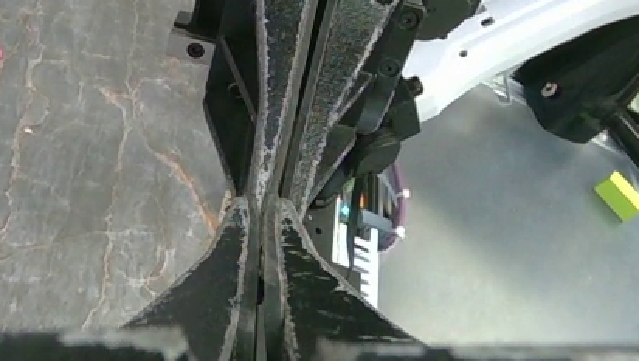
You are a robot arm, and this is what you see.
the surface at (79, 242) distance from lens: 43.6 cm.
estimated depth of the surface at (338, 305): 8.9 cm.
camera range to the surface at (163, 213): 48.2 cm.
